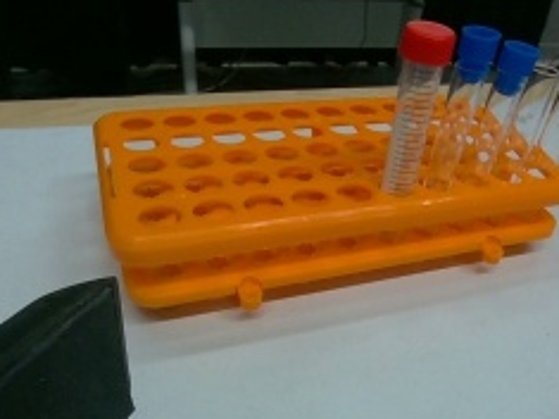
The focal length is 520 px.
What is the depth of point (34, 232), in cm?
27.7
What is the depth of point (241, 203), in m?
0.234
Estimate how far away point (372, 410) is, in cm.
21.4
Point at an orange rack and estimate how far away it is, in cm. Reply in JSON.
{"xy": [248, 210], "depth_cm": 23.0}
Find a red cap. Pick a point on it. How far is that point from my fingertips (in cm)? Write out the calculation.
Where the fingertips would meet: pixel (374, 313), depth ≈ 11.4 cm
Red cap: pixel (429, 36), depth ≈ 20.1 cm
Ahead = object depth - fingertip depth = 20.1 - 11.4 = 8.7 cm
Right of the fingertips ≈ 2.9 cm
Down from the fingertips ≈ -10.2 cm
Distance = √(ahead² + right² + down²) = √(8.7² + 2.9² + (-10.2)²) = 13.7 cm
